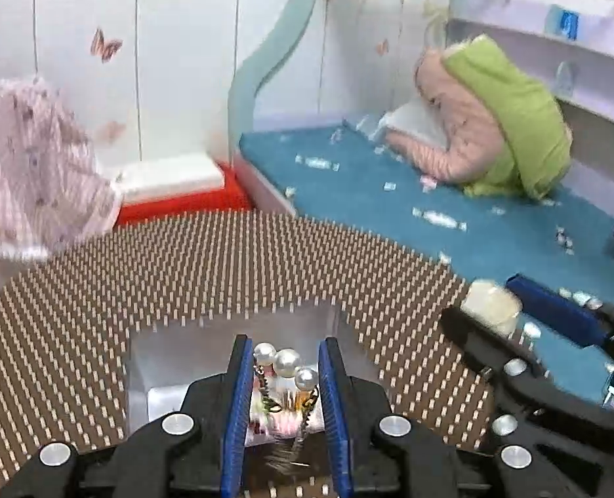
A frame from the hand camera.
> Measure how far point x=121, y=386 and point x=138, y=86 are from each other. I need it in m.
1.4
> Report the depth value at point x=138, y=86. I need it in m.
1.4
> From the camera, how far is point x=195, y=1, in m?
1.3
